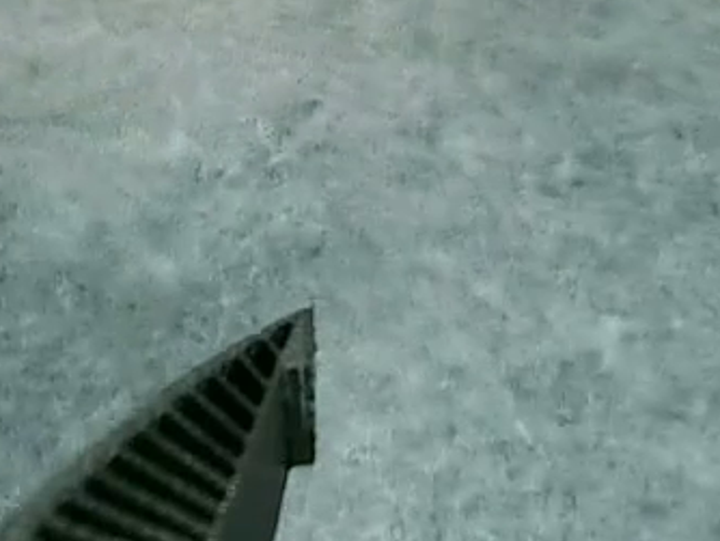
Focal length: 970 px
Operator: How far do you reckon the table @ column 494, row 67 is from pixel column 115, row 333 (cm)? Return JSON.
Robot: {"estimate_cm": 11.2}
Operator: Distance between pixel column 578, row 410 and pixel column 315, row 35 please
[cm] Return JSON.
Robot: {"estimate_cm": 11.4}
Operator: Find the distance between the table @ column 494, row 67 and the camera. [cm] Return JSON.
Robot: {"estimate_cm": 24.1}
